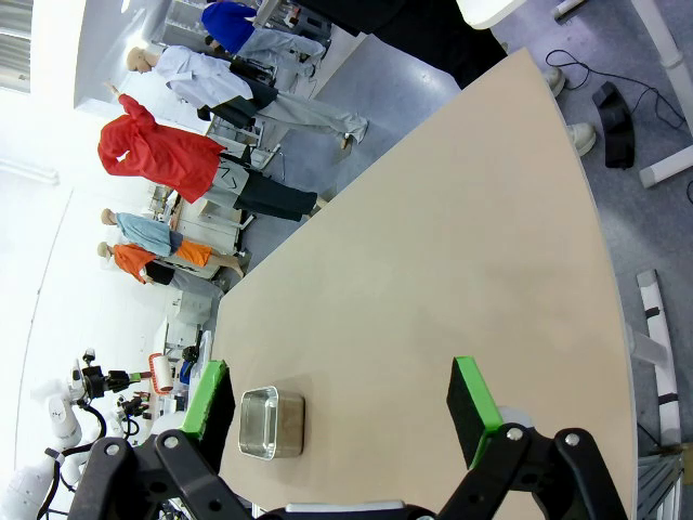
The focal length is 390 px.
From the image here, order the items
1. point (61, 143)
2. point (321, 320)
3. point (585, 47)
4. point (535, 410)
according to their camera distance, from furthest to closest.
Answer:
point (61, 143), point (585, 47), point (321, 320), point (535, 410)

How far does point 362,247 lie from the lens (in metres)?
0.615

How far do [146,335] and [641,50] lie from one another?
5.086 m

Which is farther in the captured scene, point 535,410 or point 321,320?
point 321,320

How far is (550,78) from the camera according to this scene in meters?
1.269

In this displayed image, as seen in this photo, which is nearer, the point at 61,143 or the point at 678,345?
the point at 678,345

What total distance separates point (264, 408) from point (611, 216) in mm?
1144

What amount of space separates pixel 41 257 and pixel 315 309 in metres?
4.491

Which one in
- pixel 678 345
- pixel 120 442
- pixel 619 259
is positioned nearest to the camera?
pixel 120 442

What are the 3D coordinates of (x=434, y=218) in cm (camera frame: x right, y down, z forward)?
(11.1, -6.1, 48.7)

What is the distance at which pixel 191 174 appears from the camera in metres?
2.152

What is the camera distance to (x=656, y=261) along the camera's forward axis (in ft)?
2.904

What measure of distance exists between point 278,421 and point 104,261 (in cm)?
444.7

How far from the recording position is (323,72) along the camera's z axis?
3.774 m

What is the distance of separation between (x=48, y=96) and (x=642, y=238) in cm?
551.8

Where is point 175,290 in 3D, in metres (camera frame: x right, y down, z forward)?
(-2.161, 0.311, 4.613)

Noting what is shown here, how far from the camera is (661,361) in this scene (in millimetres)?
777

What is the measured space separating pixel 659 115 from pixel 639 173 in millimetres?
226

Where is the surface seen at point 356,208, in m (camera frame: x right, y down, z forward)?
(0.016, -0.098, 0.659)

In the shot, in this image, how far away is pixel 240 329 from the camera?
102.4cm

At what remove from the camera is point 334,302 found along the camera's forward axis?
2.114 ft

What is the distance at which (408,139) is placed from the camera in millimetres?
580

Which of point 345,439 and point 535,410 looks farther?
point 345,439
